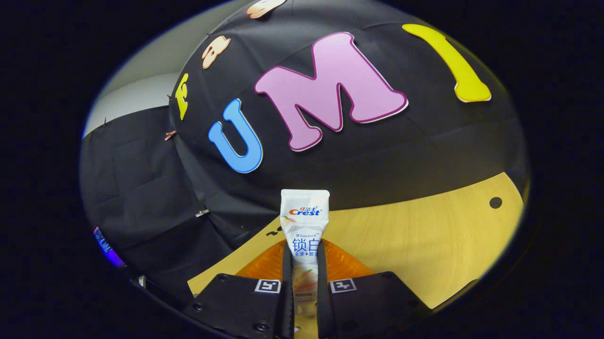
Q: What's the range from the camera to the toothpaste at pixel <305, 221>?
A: It's about 12.9 centimeters away.
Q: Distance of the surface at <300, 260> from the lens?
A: About 10.5 centimeters from the camera.
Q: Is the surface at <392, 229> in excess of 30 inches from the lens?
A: No.
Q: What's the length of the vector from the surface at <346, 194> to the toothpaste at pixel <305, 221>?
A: It comes to 40.6 centimeters.
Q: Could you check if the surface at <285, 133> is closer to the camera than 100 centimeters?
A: Yes.
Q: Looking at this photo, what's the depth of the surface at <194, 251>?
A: The surface at <194, 251> sits about 70.4 centimeters away.
